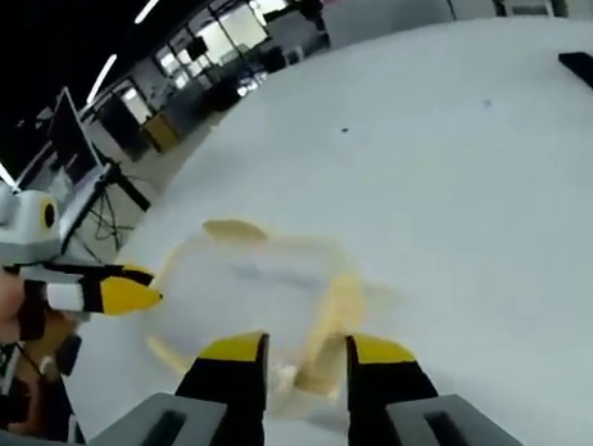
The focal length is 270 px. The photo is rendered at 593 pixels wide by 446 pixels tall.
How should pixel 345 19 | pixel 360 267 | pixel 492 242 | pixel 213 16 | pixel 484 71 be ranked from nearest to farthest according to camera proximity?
pixel 492 242
pixel 360 267
pixel 484 71
pixel 345 19
pixel 213 16

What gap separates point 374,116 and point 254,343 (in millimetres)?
364

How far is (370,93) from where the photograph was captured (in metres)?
0.429

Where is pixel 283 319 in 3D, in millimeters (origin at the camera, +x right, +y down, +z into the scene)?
(-12, 81, 220)

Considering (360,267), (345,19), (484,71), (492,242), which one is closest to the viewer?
(492,242)

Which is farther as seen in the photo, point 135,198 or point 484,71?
point 135,198

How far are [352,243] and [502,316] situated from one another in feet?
0.471

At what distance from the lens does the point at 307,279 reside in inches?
9.27

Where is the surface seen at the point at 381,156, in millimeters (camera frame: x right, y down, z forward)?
(99, -78, 300)

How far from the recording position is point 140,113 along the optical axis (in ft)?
15.167

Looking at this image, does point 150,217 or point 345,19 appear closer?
point 150,217

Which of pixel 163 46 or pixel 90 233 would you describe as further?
pixel 163 46

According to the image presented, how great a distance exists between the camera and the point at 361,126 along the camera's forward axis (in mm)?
366

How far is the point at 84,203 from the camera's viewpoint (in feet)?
1.628

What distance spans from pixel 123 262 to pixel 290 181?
1.329ft

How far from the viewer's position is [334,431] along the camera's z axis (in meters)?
0.140

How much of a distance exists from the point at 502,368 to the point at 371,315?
10.4 centimetres

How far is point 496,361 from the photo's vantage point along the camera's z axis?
117mm

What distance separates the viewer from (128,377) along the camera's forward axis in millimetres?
259

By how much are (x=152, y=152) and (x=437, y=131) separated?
5.692 meters

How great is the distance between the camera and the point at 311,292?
224 mm

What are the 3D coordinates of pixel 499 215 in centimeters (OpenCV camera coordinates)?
(16.5, -0.5, 17.6)

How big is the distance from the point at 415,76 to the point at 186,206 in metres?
0.484
